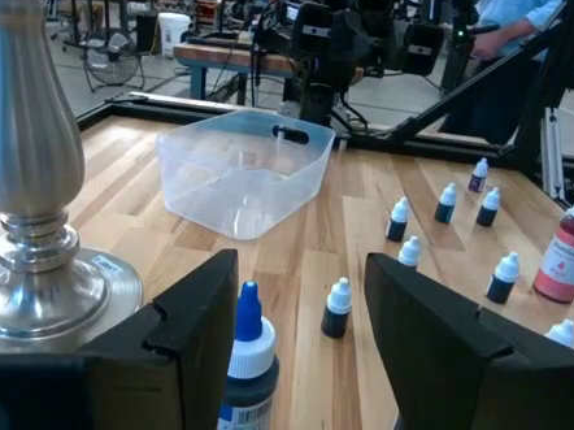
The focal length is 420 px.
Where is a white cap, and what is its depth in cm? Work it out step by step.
Pixel: (339, 299)
Edges: (339, 279), (339, 313)
Size in the image = 313 - 279 = 34 px
True size ~ 2.5 cm
Depth = focal length * true size / size in the image = 420 * 2.5 / 34 = 30.9 cm
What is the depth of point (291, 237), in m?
0.453
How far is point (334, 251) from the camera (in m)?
0.438
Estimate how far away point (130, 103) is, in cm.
78.7
